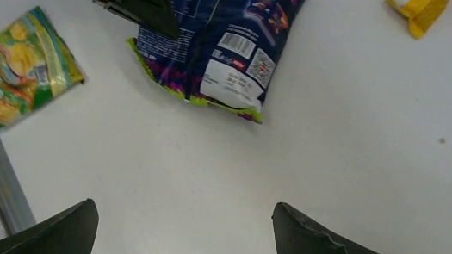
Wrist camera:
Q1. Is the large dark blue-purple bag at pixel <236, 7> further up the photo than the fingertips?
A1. yes

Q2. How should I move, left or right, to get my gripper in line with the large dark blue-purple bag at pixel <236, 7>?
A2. right

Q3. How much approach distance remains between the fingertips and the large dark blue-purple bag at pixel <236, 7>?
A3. around 0.286 m

